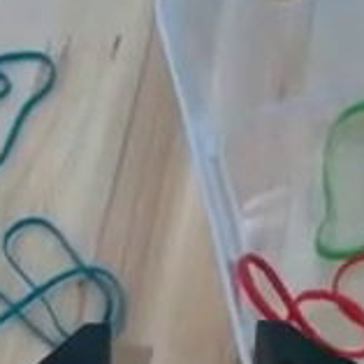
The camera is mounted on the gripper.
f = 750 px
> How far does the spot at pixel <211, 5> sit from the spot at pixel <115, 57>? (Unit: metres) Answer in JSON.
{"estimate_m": 0.055}
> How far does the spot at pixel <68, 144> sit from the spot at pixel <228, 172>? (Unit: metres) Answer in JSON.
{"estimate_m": 0.077}
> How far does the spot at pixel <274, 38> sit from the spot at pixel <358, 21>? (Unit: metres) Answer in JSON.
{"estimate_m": 0.038}
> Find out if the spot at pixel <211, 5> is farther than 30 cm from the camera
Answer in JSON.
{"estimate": true}
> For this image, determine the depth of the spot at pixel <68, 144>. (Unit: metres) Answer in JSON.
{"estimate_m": 0.345}
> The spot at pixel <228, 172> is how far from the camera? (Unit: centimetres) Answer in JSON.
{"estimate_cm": 32.1}
